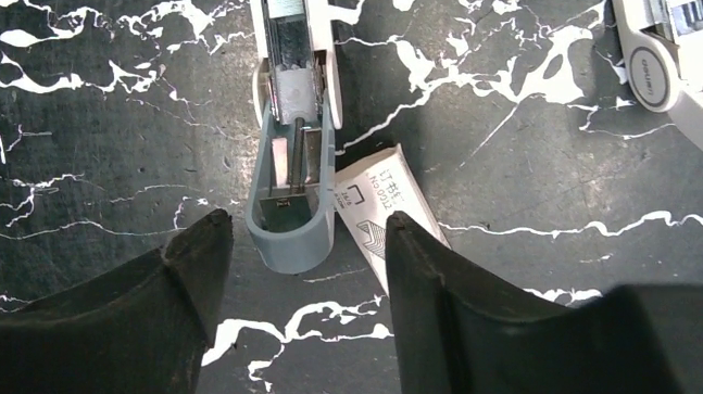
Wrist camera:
Horizontally, the stapler at x=692, y=45 is offset from the gripper to the right.
The axial distance from the jaws to the stapler at x=692, y=45 is 4.0cm.
